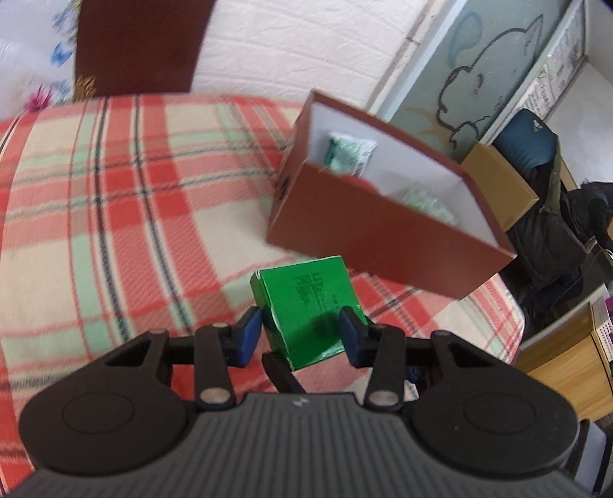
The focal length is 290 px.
Input: Going by depth from the camera, is the brown box at (x=383, y=215) the nearer one relative to the spot at (x=213, y=54)?
Options: Yes | No
Output: Yes
Input: Compared with the spot at (x=156, y=300), is the spot at (x=361, y=14) closer to the camera?
Options: No | Yes
Output: No
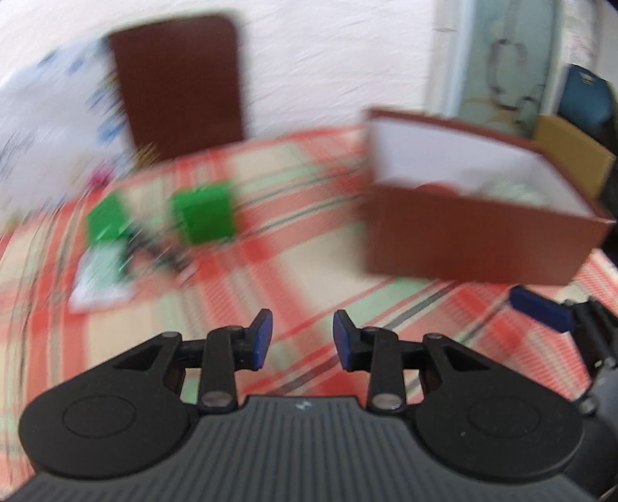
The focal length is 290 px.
Input: Going by depth from the camera, is the spot at (x=510, y=79) the nearer one relative to the spot at (x=304, y=392)?
Options: Yes | No
Output: No
Input: Compared with the open brown box at (x=475, y=235), is the spot at (x=148, y=142) closer to the camera?
Options: No | Yes
Output: No
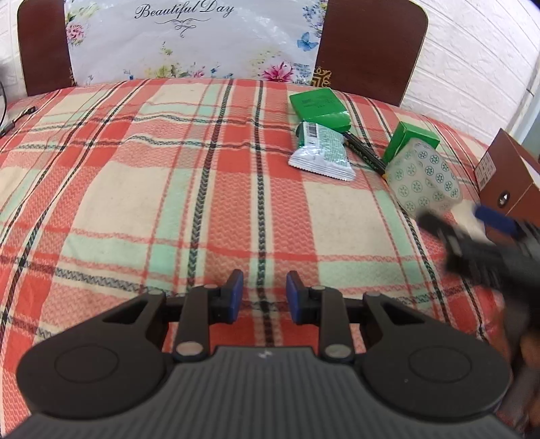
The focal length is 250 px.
Input: Going by depth from the camera, is the spot at (x=242, y=266) the nearer one relative to the plaid tabletop at (x=169, y=189)?
Options: Yes | No
Output: Yes
Input: Compared with the spot at (x=258, y=19), is the spot at (x=125, y=392) closer to the camera?
Options: Yes | No
Output: Yes
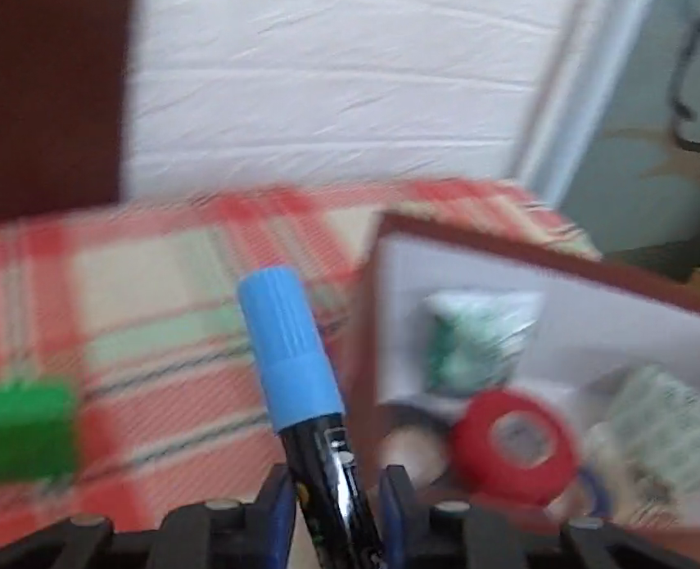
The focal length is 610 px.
Input: Going by depth from the camera, is the red tape roll at (x=516, y=449) the nearer one relative to the marker at (x=331, y=440)?
Options: No | Yes
Output: No
Input: Compared with the spot at (x=601, y=419), is the spot at (x=562, y=461) closer to the camera?
Options: Yes | No
Output: Yes
